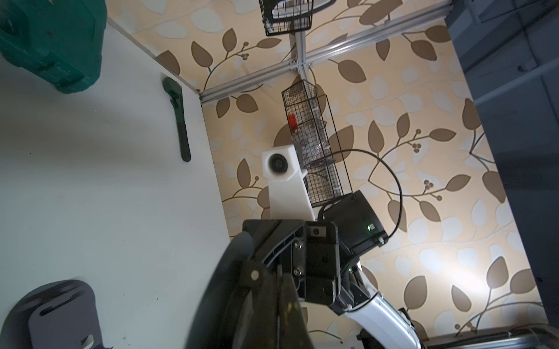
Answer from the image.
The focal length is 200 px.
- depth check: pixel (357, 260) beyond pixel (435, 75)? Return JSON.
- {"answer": false}
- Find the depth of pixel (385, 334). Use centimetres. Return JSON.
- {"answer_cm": 30.0}
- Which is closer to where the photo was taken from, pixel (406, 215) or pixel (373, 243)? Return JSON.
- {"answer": "pixel (373, 243)"}
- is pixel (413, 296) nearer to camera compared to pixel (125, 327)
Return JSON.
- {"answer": false}
